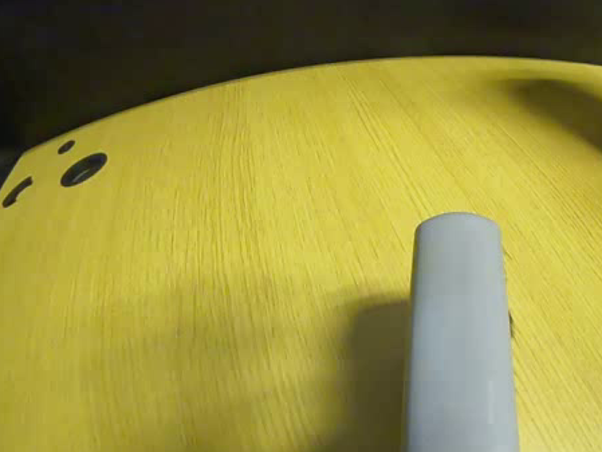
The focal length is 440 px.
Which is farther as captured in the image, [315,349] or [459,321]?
[315,349]

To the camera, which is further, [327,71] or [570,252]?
[327,71]

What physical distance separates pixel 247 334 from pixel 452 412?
150 mm

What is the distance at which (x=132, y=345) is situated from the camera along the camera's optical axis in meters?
0.238

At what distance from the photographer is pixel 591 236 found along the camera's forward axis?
0.247 metres

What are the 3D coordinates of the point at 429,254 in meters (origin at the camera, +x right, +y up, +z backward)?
(0.043, -0.010, -0.140)

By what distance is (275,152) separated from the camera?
34.7 centimetres

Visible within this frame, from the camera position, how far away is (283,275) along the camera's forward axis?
25.5 centimetres

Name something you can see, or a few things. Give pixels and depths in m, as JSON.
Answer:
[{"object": "small broom", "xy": [457, 381], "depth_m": 0.102}]

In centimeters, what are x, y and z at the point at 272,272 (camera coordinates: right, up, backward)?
(-1.7, -3.1, -25.8)

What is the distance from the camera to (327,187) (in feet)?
1.010

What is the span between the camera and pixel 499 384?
10.0cm

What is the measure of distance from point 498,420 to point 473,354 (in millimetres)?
23

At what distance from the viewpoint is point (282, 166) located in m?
0.332

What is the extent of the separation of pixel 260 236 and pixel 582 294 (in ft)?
0.681

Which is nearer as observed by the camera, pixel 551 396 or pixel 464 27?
pixel 551 396

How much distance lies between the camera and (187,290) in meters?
0.260

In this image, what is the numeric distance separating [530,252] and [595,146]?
0.186 metres
